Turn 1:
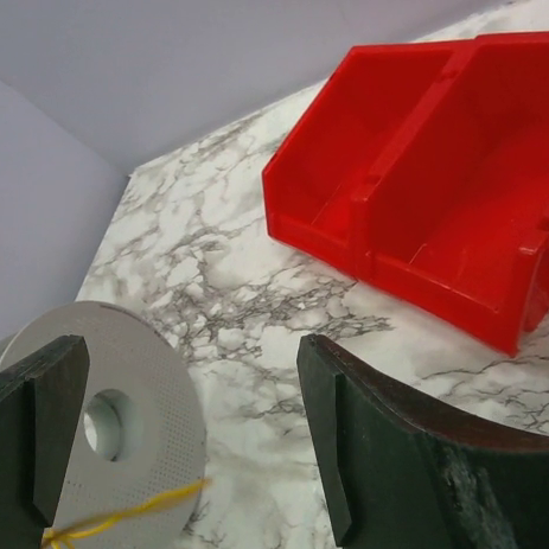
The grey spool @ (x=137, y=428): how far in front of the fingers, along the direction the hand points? 3.0 inches
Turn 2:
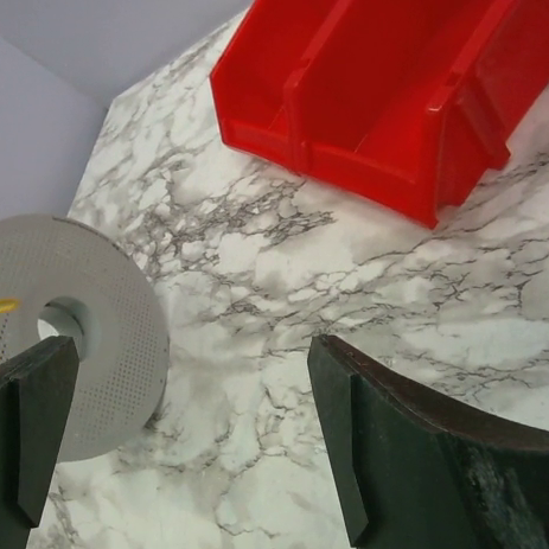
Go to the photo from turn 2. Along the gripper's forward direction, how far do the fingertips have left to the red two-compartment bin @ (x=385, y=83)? 9.7 inches
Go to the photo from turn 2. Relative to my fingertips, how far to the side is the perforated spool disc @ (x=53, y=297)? Left by 4.6 inches
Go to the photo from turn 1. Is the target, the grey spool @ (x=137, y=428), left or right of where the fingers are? Left
